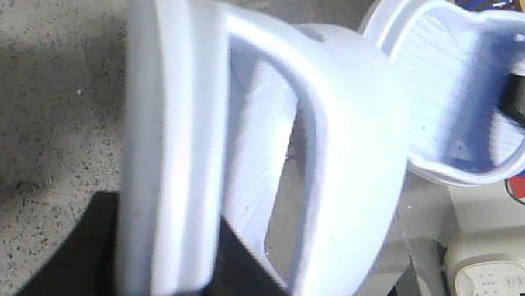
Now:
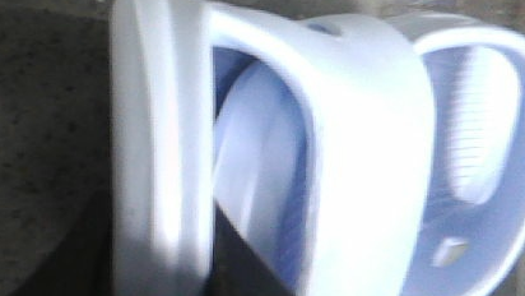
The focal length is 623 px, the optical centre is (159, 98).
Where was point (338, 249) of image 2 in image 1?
hidden
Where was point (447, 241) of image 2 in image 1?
hidden
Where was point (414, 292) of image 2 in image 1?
out of view
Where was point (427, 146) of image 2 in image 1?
hidden
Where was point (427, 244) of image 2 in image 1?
hidden
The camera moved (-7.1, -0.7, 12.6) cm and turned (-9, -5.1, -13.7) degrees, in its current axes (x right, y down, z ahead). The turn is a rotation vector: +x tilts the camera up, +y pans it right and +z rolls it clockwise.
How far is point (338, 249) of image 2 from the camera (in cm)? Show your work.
Same point in image 1: hidden, so can't triangulate
Depth by eye: about 14.5 cm
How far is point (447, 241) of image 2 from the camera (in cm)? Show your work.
Same point in image 1: hidden, so can't triangulate
Depth by eye: about 23.8 cm
